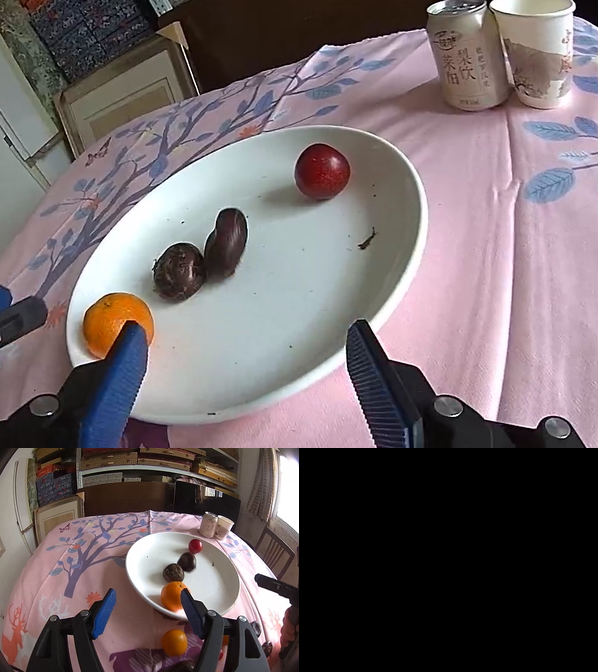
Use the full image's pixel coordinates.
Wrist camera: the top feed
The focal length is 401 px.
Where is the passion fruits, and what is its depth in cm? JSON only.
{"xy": [179, 272], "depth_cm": 25.9}
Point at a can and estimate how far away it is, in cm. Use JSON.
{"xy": [466, 55], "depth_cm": 26.0}
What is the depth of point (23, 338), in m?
0.342
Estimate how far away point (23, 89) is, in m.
1.349
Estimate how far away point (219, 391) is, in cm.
20.1
